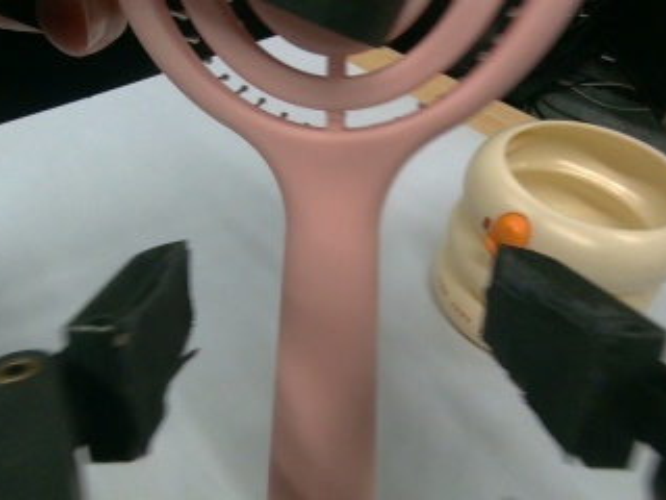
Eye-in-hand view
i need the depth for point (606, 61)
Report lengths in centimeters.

From where the picture was taken, point (606, 61) is about 193.6 cm away.

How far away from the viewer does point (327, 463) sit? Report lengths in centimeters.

From where the picture was taken, point (327, 463) is about 11.6 cm away.

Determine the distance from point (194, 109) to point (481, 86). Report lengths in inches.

A string stretched from point (194, 109) to point (481, 86) would measure 14.4 in.

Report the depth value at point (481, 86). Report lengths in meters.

The depth of point (481, 86) is 0.096 m.

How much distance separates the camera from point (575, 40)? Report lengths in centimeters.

Point (575, 40) has a depth from the camera of 166.8 cm.

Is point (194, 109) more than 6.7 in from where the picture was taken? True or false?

True

